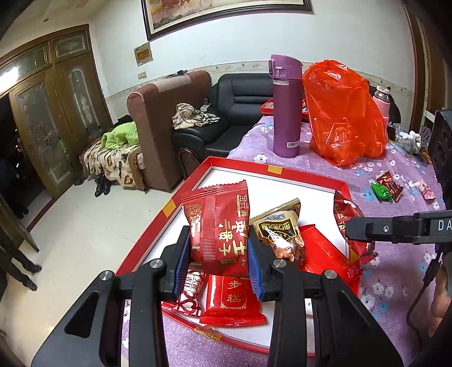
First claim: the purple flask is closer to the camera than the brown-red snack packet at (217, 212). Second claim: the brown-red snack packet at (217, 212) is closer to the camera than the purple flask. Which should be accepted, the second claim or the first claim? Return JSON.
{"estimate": "the second claim"}
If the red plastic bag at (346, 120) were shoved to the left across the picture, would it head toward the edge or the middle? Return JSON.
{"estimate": "the middle"}
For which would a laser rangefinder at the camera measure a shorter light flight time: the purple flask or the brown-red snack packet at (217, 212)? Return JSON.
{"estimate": "the brown-red snack packet"}
